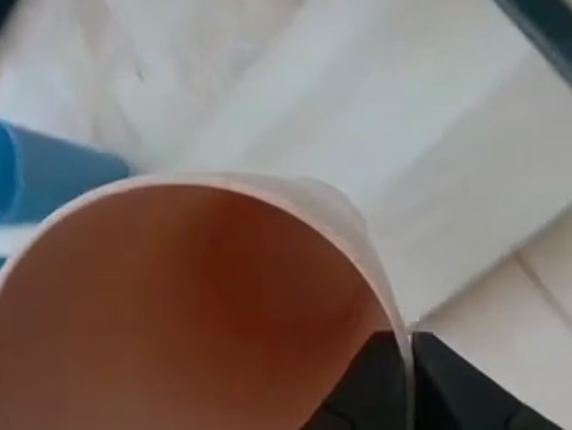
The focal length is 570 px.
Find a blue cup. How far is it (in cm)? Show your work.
Location: (27, 171)
Edges: (29, 222), (54, 138)
Apparent span = sqrt((54 - 29)^2 + (222 - 138)^2) = 88 px
True span: about 6.5 cm
Depth = focal length * true span / apparent span = 570 * 6.5 / 88 = 42.1 cm
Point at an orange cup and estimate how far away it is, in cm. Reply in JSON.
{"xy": [195, 360], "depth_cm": 15.4}
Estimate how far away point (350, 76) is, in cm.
32.9
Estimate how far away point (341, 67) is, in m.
0.332
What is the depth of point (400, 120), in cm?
31.3
